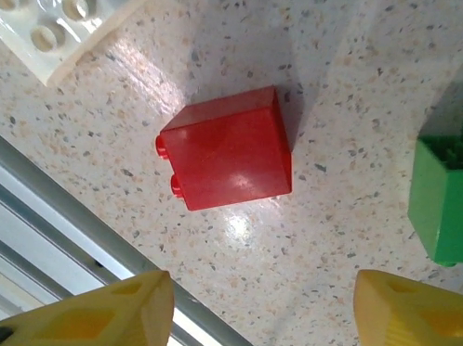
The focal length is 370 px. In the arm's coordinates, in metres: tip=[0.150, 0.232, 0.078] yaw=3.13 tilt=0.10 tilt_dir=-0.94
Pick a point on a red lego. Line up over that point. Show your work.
Red lego: at (226, 147)
Going straight down, the gripper lands at: (272, 174)
Error right in the image ≈ -0.015 m
Error up in the image ≈ 0.024 m
Image right, in the arm's axes = (cos(yaw), sin(yaw)) = (cos(3.13), sin(3.13)) = (-1.000, 0.012)
Image up, in the arm's axes = (-sin(yaw), cos(yaw)) = (-0.012, -1.000)
Move = error right × image right + error up × image up = -0.015 × (-1.000, 0.012) + 0.024 × (-0.012, -1.000) = (0.015, -0.024) m
Target = tip + move = (0.150, 0.232) + (0.015, -0.024) = (0.165, 0.208) m
Distance to move = √(0.015² + (-0.024)²) = 0.028 m
Lined up already (within 0.02 m)? 0.028 ≥ 0.02, so no
